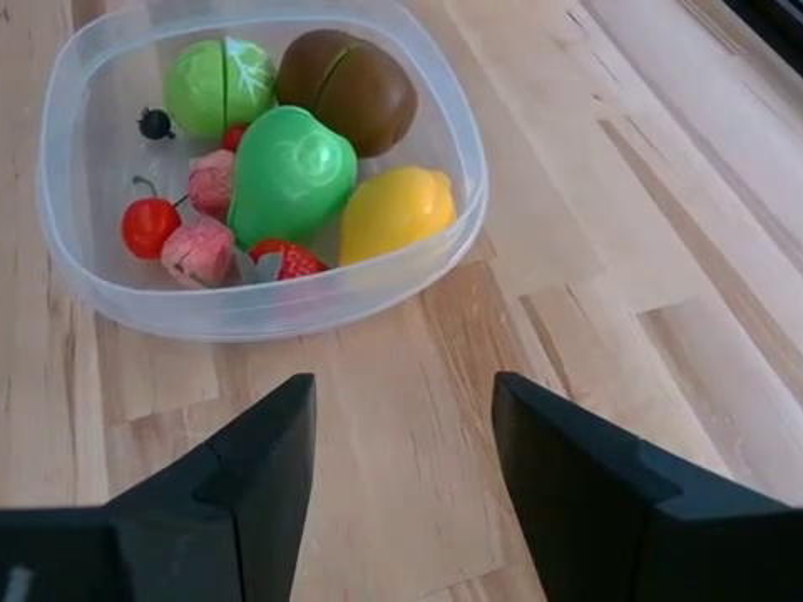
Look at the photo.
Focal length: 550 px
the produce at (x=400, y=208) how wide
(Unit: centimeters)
~3.2 cm
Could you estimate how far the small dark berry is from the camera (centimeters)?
~26.4 cm
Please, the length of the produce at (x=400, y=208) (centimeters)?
~4.6 cm
